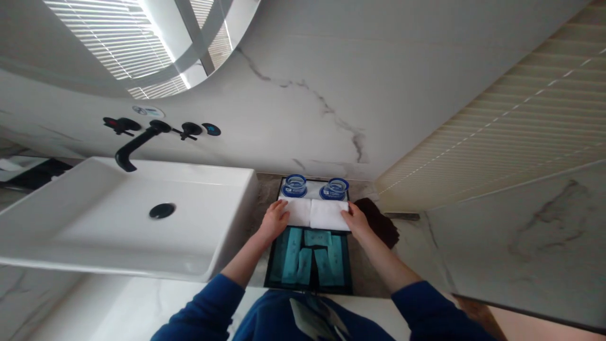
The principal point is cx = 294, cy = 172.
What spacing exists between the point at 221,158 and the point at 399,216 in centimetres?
169.0

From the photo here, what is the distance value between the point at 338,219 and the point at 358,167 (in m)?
0.32

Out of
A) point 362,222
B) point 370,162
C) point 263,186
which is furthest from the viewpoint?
point 263,186

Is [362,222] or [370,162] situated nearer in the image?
[362,222]

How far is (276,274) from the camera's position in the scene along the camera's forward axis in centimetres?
43.3

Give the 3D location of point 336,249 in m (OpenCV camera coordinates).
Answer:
(0.135, 0.334, 0.488)

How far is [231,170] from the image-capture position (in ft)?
1.77

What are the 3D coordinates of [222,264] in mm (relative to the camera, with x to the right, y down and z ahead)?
(-166, 282, 344)

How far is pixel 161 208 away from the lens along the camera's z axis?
546 millimetres

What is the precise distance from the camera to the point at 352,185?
72.1 cm

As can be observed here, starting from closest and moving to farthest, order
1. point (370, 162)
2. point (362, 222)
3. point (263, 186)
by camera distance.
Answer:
point (362, 222), point (370, 162), point (263, 186)

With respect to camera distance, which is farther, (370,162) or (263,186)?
(263,186)

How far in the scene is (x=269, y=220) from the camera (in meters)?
0.38

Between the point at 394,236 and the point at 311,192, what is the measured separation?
1.132 feet

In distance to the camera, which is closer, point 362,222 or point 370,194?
point 362,222

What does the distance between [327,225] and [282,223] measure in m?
0.14

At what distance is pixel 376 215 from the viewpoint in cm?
56.3

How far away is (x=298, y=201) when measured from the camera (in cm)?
48.9

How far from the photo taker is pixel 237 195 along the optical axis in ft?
1.77

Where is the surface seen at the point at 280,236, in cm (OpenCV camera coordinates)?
(-4.7, 28.8, 50.1)

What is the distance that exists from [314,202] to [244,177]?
0.27 metres

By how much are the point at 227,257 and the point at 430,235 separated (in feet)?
5.81

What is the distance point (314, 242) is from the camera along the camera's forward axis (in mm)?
497
